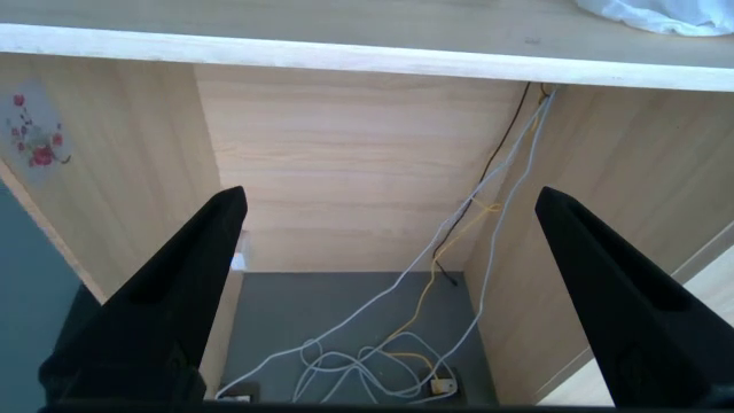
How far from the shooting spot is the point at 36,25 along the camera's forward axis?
0.786 feet

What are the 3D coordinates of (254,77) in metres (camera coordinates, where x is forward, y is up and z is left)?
(0.762, 0.276, 0.223)

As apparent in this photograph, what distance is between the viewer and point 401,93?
815 millimetres

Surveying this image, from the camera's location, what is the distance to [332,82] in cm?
78.5

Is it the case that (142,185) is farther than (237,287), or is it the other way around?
(237,287)

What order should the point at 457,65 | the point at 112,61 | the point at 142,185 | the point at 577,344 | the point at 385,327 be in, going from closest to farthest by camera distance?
the point at 457,65 < the point at 112,61 < the point at 142,185 < the point at 577,344 < the point at 385,327

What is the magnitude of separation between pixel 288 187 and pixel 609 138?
2.257 ft

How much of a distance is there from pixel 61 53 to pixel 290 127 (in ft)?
2.007

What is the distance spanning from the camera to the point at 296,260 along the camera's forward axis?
1.182 meters

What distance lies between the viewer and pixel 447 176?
98.5 cm

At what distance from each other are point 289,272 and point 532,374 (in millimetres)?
728

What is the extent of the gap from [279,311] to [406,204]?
1.596 ft

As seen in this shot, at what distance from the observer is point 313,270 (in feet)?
4.012

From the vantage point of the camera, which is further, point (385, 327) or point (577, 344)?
point (385, 327)

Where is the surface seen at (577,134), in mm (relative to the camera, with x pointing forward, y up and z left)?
(726, 154, -396)

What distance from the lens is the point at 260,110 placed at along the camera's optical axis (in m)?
0.816

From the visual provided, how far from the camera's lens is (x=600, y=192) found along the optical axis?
672 mm

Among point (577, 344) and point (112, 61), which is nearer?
point (112, 61)

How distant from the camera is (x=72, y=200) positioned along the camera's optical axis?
415 mm

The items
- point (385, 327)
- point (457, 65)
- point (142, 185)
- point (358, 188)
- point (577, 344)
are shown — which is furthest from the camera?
point (385, 327)

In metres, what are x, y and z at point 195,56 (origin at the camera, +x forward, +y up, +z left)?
(0.255, 0.106, 0.113)

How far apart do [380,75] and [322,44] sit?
0.560m

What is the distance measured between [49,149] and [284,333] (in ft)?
2.702
